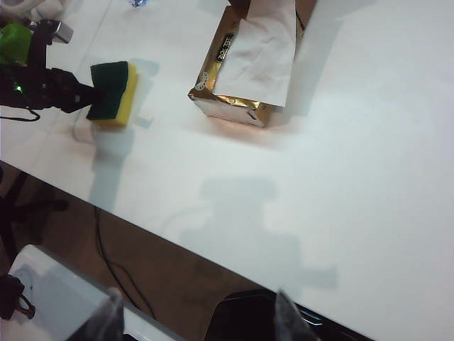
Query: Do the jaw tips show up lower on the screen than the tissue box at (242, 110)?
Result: Yes.
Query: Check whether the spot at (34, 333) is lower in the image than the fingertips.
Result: Yes.
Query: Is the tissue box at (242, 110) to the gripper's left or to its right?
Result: Looks like right.
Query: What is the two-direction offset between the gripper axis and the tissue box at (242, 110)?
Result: It's 1.6 cm to the right and 5.7 cm down in the gripper's frame.
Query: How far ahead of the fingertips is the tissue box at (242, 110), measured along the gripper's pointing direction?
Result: Something like 29.8 cm.
